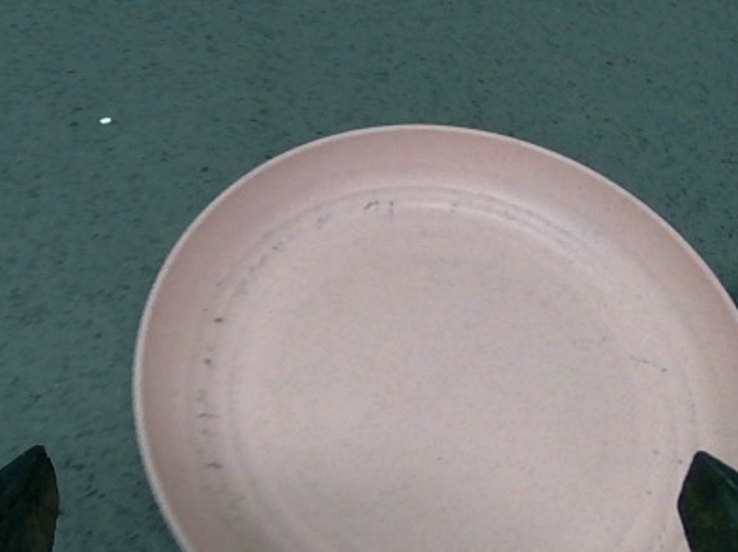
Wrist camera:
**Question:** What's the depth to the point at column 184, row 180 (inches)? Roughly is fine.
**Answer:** 13in

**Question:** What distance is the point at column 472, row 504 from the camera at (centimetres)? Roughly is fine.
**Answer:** 26cm

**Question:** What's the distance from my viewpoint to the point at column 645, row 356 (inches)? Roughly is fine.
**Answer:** 12in

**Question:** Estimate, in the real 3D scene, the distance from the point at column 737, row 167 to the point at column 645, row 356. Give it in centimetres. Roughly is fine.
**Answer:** 14cm

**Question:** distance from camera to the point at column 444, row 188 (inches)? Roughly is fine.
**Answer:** 13in

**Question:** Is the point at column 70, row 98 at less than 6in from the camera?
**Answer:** No

